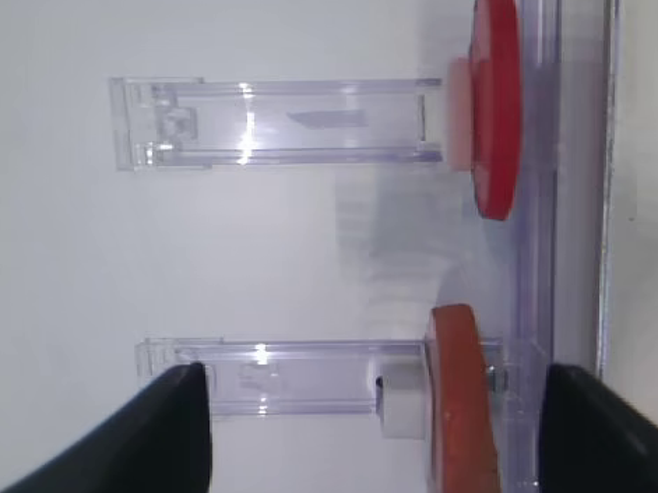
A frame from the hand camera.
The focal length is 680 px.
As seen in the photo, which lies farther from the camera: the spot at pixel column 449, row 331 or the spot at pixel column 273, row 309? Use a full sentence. Checking the spot at pixel column 449, row 331 against the spot at pixel column 273, row 309, the farther from the camera turns out to be the spot at pixel column 273, row 309.
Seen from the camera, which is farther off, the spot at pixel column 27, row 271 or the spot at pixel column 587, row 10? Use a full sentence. Comparing how far the spot at pixel column 27, row 271 and the spot at pixel column 587, row 10 are from the camera, the farther is the spot at pixel column 27, row 271.
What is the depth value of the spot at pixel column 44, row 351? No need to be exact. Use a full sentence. Relative to the camera, the spot at pixel column 44, row 351 sits at a depth of 32 cm.
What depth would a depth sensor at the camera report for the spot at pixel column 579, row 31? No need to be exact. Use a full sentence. From where the picture was taken, the spot at pixel column 579, row 31 is about 27 cm away.
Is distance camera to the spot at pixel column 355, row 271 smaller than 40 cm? Yes.
